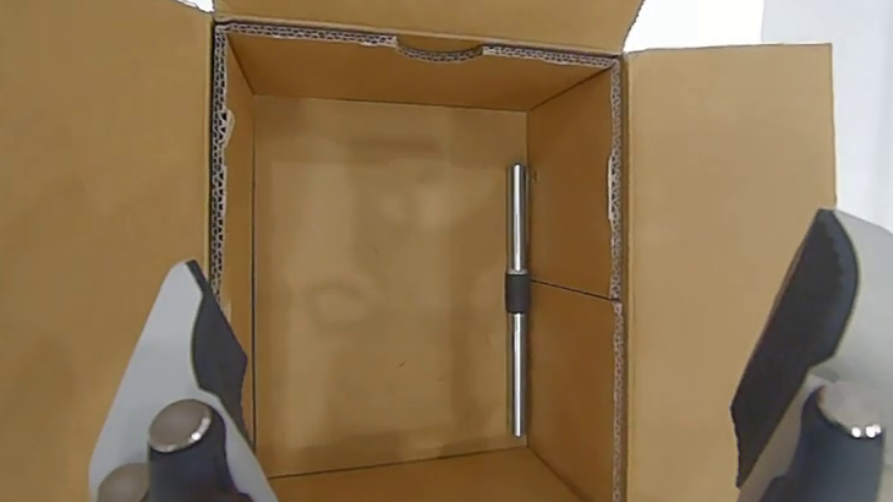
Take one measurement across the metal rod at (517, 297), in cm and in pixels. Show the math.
Physical span ≈ 22.4 cm
Opposite edges: (517, 163), (517, 436)
Span in pixels = 436 - 163 = 273 px
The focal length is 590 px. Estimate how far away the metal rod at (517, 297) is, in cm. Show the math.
Distance = focal length × physical span / span in pixels = 590 × 22.4 / 273 = 48.4 cm
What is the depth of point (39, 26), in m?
0.220
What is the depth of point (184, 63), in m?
0.284
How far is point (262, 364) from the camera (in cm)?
44.2
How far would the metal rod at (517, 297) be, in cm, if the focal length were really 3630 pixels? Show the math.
Distance = focal length × physical span / span in pixels = 3630 × 22.4 / 273 = 297.8 cm
